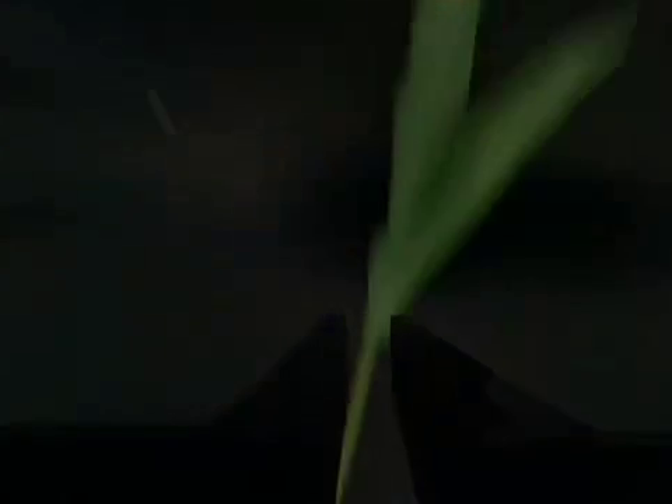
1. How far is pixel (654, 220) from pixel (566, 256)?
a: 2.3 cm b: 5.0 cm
a
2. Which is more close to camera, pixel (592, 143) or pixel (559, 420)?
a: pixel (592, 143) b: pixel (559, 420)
b
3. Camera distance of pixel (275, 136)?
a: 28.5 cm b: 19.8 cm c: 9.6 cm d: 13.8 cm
d
